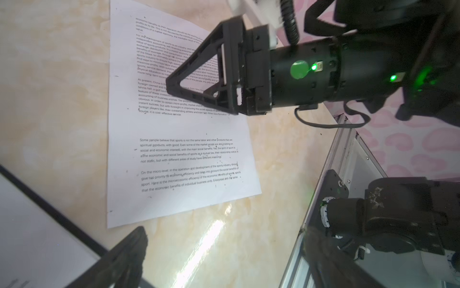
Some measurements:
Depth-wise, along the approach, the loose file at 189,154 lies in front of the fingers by 136 mm.
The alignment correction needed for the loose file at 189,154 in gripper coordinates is 46 mm left and 26 mm down.
